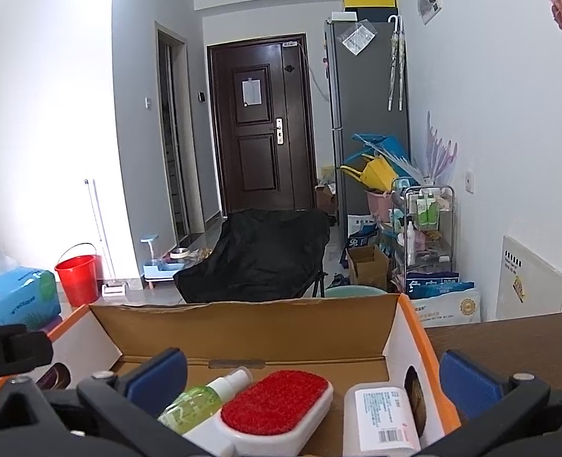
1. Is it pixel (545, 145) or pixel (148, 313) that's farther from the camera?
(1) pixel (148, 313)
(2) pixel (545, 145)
(2)
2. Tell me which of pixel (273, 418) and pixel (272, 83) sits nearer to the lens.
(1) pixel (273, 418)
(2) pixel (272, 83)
(1)
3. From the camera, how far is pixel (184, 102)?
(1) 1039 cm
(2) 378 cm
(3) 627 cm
(2)
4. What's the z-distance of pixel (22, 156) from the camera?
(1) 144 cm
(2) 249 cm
(2)
